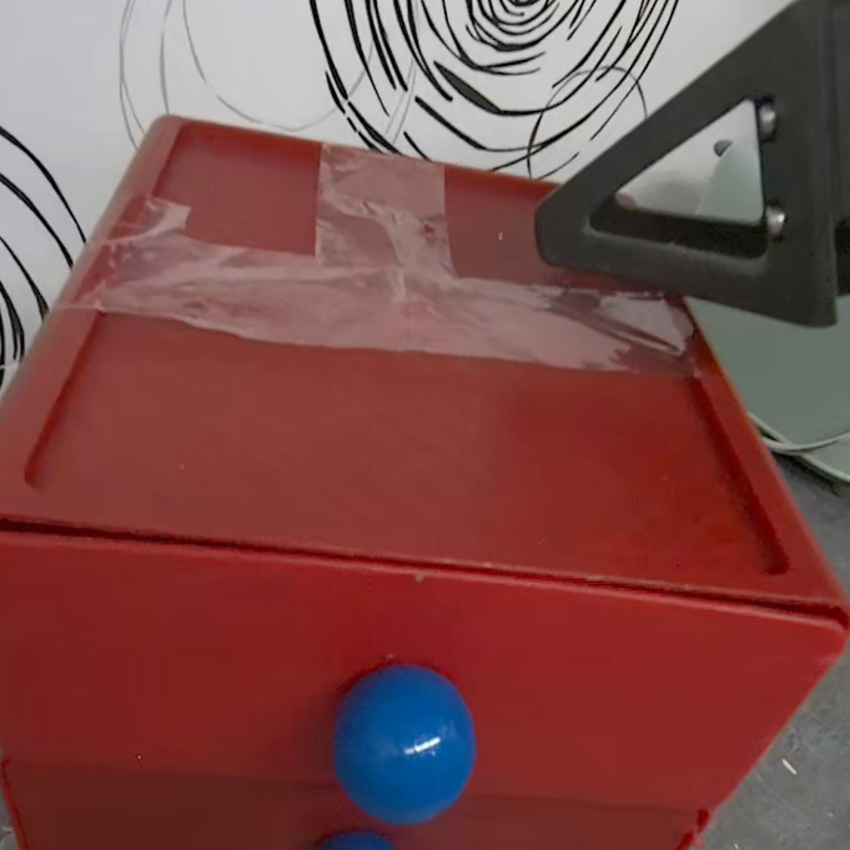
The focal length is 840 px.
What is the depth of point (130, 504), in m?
0.16
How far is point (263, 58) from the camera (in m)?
0.53
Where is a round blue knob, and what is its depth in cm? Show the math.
Location: (401, 739)
Opposite edges: (333, 745), (474, 745)
Apparent size = 474 - 333 = 141 px
Actual size ≈ 2.9 cm
Distance from the camera = focal length · actual size / apparent size = 840 · 2.9 / 141 = 17.3 cm
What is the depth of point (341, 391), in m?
0.20
